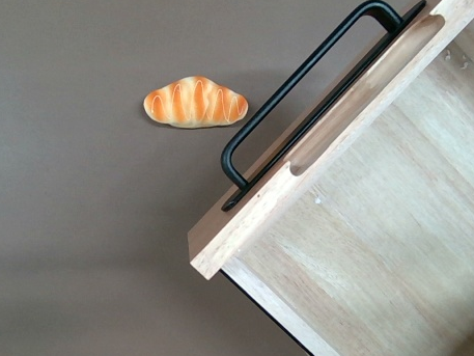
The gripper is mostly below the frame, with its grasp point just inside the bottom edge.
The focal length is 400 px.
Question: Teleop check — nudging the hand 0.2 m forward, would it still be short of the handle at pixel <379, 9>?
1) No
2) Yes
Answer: 1) No

